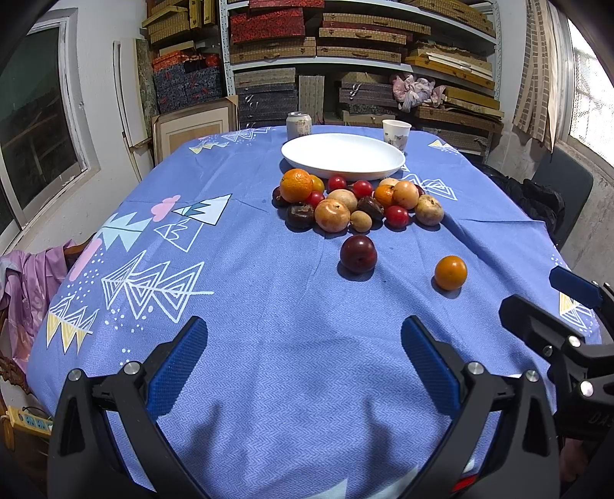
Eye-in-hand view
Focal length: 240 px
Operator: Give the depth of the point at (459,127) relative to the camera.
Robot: 116.9cm.
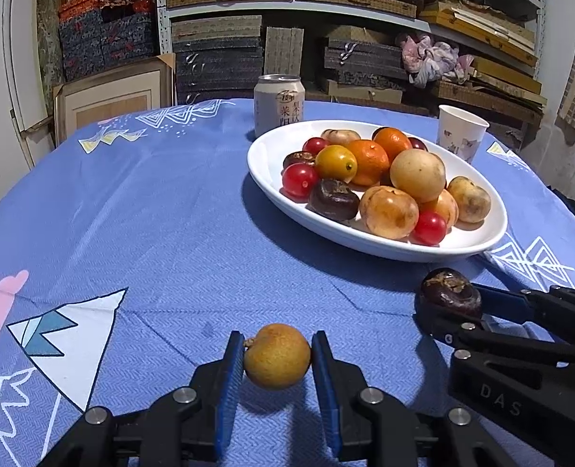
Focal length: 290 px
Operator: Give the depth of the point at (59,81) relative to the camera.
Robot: 102.1cm.
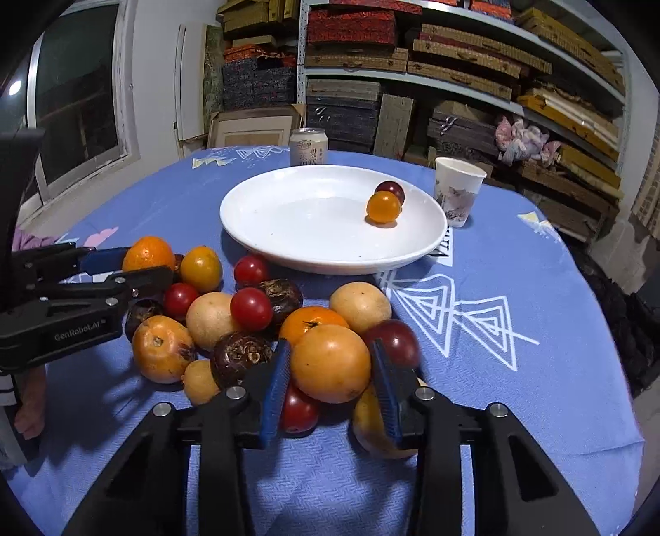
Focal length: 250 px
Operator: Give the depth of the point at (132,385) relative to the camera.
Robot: 12.8cm.
